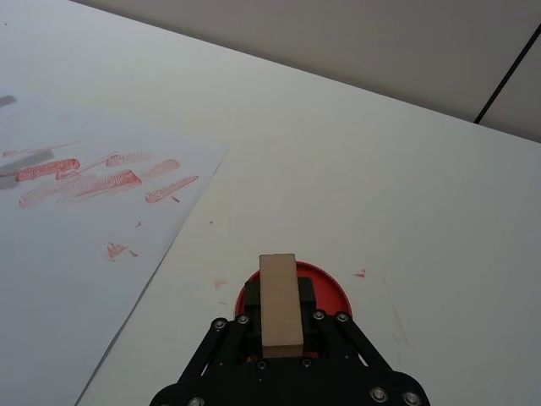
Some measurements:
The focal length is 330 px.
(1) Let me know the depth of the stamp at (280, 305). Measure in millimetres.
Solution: 143 mm
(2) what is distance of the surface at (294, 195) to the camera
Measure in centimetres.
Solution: 26.0 cm
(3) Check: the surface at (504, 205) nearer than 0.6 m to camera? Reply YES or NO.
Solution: YES
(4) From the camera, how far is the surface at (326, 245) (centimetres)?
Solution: 23.5 cm
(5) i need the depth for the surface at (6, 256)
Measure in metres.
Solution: 0.202 m
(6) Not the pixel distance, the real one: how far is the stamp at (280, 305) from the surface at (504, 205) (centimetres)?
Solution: 23.7 cm
